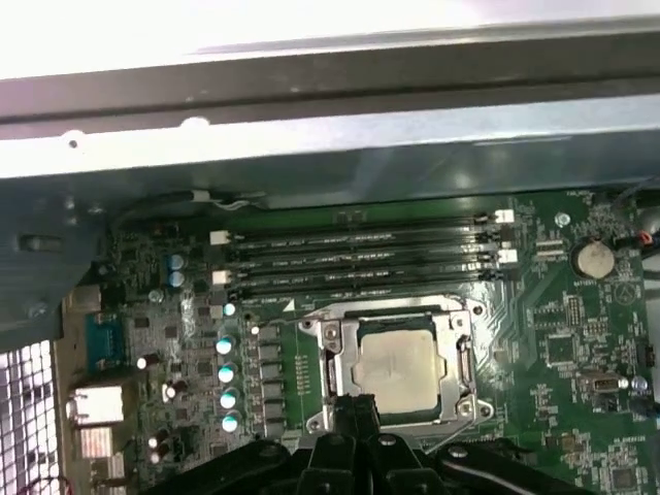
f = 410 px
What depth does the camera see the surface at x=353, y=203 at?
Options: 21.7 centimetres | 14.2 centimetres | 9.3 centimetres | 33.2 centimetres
21.7 centimetres

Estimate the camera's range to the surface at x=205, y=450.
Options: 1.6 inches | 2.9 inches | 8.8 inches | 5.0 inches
8.8 inches

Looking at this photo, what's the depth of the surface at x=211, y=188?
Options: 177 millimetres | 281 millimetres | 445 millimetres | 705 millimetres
177 millimetres

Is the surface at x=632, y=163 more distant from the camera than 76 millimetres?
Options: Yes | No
Yes

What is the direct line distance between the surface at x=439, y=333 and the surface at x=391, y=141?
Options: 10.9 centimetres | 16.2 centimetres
16.2 centimetres

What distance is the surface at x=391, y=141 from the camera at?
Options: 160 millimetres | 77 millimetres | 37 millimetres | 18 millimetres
77 millimetres

